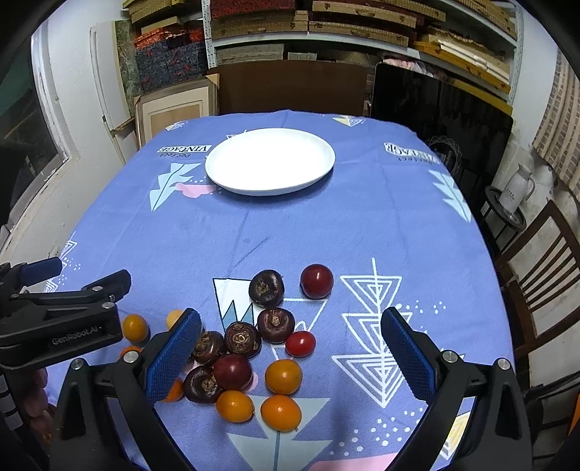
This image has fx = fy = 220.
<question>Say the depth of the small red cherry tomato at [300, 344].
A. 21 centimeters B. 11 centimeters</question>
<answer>A. 21 centimeters</answer>
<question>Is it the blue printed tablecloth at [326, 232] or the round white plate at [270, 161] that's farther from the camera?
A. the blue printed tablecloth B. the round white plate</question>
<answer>B. the round white plate</answer>
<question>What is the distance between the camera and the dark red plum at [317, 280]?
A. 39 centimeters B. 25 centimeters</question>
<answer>B. 25 centimeters</answer>
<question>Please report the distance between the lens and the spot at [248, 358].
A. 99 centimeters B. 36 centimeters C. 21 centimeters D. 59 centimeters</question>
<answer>C. 21 centimeters</answer>
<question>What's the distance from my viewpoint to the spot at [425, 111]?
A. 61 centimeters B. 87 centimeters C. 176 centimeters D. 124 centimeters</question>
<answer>B. 87 centimeters</answer>
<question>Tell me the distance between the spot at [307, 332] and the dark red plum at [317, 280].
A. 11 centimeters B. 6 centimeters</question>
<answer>B. 6 centimeters</answer>
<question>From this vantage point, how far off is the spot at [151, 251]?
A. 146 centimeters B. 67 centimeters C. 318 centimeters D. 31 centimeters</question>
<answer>D. 31 centimeters</answer>
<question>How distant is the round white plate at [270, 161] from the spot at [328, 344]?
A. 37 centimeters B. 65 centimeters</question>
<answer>A. 37 centimeters</answer>
